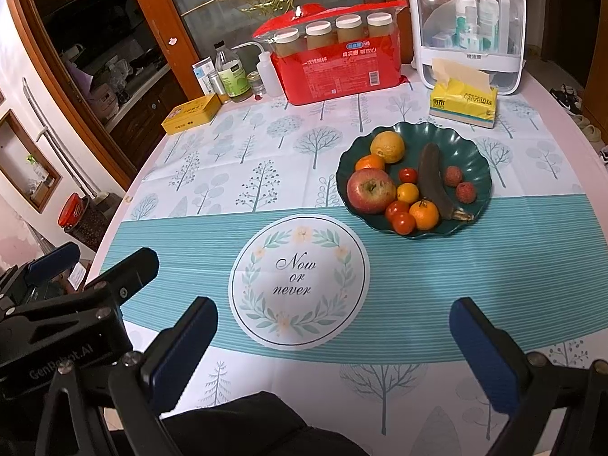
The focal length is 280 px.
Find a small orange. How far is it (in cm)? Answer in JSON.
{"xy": [424, 215], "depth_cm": 33.7}
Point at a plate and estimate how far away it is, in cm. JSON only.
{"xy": [477, 161], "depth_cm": 39.5}
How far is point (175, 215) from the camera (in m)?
0.507
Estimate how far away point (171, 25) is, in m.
0.598
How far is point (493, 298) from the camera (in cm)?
29.4
